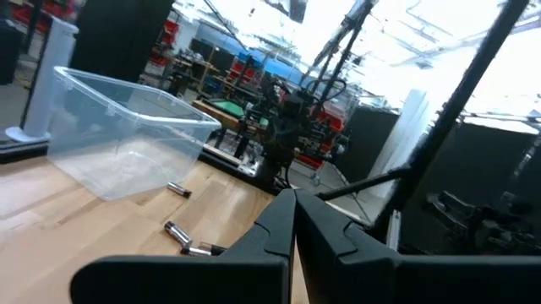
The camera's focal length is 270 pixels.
Estimate how much forward motion is left before the fingertips draw even with the silver battery seen at column 173, row 230. ~252 mm
side-to-side offset of the silver battery seen at column 173, row 230 from fingertips 161 mm left
